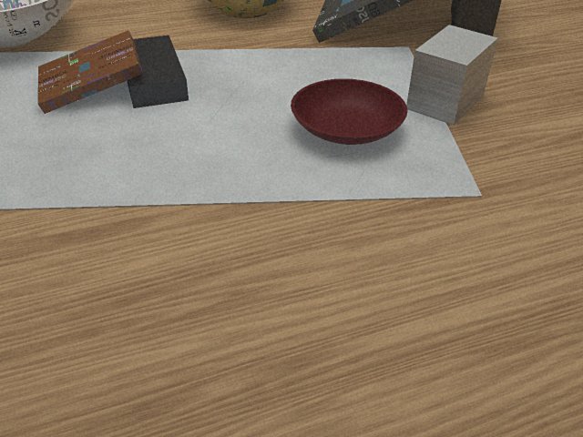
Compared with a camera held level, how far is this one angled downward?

41°.

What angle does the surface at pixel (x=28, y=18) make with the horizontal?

68°.

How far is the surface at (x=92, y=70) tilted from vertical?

74°.

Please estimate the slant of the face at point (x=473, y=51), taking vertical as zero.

89°.

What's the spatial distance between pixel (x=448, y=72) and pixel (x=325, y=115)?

0.103 m.

